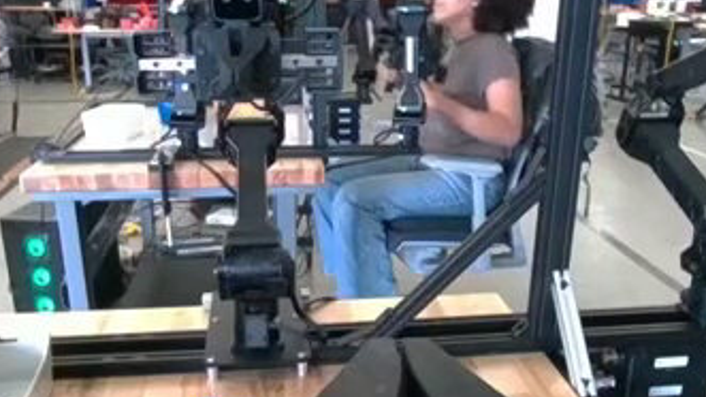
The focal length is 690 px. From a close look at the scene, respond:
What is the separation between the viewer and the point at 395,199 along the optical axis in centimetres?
207.5

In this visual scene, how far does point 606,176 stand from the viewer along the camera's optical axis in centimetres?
477.5

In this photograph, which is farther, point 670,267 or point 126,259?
point 670,267

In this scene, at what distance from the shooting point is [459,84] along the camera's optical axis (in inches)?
83.67

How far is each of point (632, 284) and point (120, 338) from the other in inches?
106.84

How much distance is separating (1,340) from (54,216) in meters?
1.325

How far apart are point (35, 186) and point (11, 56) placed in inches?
154.45

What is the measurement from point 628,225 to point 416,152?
2.137 meters

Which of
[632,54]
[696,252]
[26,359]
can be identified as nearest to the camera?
[26,359]

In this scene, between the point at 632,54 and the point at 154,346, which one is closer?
the point at 154,346

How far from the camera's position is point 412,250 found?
7.150 ft

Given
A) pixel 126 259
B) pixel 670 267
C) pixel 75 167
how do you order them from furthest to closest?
pixel 670 267
pixel 126 259
pixel 75 167

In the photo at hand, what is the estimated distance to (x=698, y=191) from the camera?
91.7 centimetres

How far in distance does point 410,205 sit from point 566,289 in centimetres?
127.4

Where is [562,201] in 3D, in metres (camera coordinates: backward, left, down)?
(-0.802, -0.241, 0.005)

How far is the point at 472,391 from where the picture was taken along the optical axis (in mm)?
83

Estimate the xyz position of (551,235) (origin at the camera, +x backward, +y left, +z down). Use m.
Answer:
(-0.817, -0.234, 0.045)

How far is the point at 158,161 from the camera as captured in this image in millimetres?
1829

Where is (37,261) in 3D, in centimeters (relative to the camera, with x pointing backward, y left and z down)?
(-204.8, 94.8, 19.0)

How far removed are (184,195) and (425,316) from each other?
108.8 centimetres

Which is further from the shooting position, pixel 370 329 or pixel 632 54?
pixel 632 54

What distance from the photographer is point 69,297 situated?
186.8 centimetres

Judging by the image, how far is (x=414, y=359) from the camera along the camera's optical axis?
9.5cm
